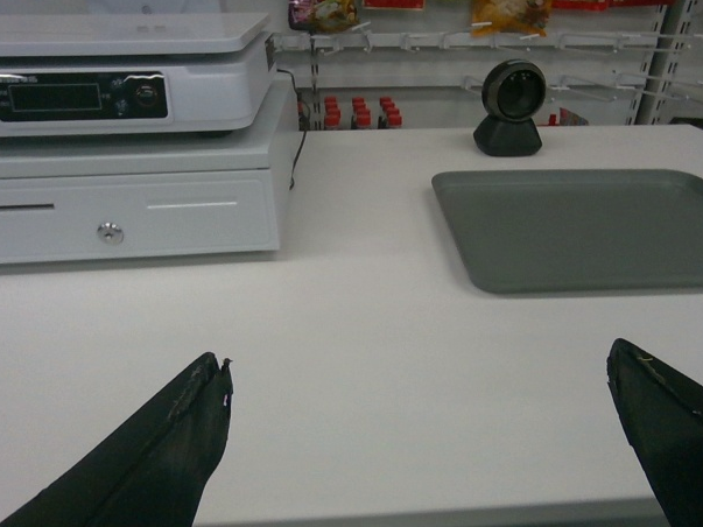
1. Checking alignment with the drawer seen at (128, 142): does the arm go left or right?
From what I can see, left.
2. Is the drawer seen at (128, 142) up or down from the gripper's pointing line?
Go down.
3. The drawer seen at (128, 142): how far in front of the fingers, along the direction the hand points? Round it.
Something like 34 cm.
